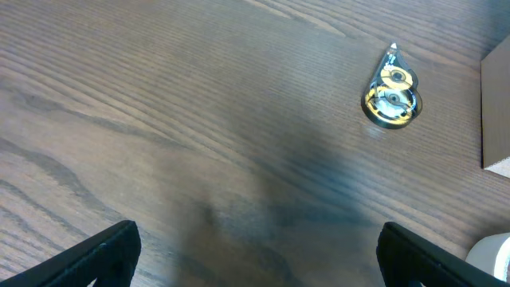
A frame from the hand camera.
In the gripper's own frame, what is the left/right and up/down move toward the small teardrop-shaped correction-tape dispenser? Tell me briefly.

Jog 11.4 centimeters right and 1.0 centimeters up.

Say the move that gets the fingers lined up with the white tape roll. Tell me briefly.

14.0 centimeters right and 5.7 centimeters down, then it's aligned.

